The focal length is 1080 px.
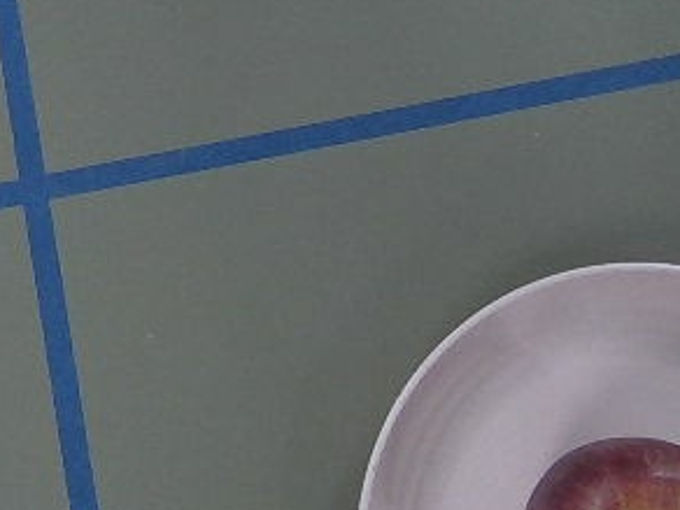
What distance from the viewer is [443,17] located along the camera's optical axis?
428 millimetres

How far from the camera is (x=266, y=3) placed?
1.406 ft

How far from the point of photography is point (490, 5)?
0.428 m

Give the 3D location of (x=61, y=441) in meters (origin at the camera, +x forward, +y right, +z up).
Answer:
(0.400, -0.103, -0.069)

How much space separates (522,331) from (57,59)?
8.20 inches

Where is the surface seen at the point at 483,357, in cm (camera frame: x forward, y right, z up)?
(39.0, 5.2, -3.7)

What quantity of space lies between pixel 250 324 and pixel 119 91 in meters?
0.105

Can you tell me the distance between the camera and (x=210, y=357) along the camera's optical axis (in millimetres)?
406

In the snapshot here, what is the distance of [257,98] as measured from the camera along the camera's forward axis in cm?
42.2

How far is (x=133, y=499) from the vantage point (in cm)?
39.7

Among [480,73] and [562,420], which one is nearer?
[562,420]

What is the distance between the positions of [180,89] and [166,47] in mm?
18

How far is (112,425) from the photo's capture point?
15.81 inches

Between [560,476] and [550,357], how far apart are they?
0.189 feet

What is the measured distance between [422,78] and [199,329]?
0.429 feet

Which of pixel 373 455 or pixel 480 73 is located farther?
pixel 480 73

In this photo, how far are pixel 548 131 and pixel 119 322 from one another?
0.591 feet

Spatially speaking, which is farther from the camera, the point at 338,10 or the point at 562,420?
the point at 338,10

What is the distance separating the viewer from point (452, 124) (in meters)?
0.421

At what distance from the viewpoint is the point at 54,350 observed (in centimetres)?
40.6

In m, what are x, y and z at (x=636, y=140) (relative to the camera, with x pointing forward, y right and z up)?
(0.420, 0.115, 0.044)
